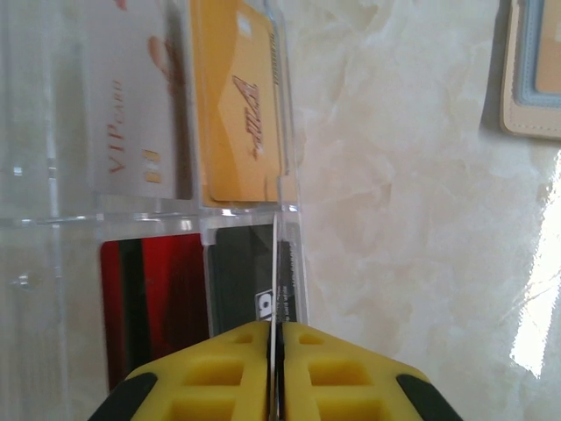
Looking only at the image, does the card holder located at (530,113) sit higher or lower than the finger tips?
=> Higher.
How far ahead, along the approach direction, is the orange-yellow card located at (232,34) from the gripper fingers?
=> Approximately 85 mm.
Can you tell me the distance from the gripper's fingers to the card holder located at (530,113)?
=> Approximately 147 mm.
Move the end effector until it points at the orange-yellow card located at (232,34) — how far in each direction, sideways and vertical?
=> 18 mm left, then 76 mm up.
